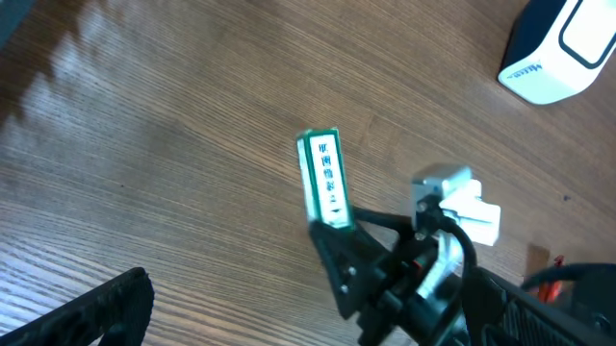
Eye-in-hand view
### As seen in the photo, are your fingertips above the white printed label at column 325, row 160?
No.

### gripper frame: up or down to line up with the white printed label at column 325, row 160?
Down.

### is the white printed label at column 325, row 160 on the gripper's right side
Yes.

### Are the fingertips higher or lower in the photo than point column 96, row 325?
Higher.

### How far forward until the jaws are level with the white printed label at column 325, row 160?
18.0cm.

